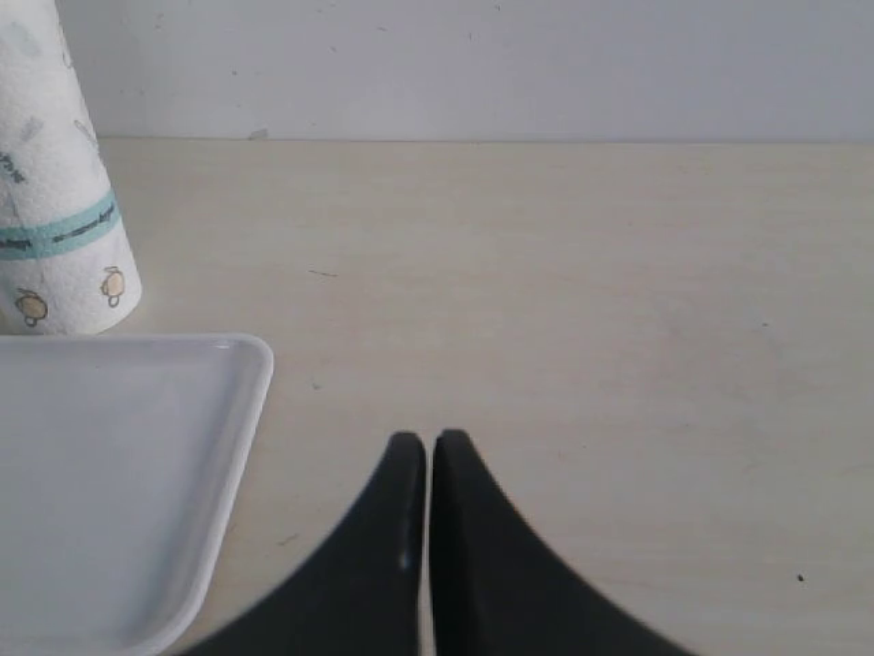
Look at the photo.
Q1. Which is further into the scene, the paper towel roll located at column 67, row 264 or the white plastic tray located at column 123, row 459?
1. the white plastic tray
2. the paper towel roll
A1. 2

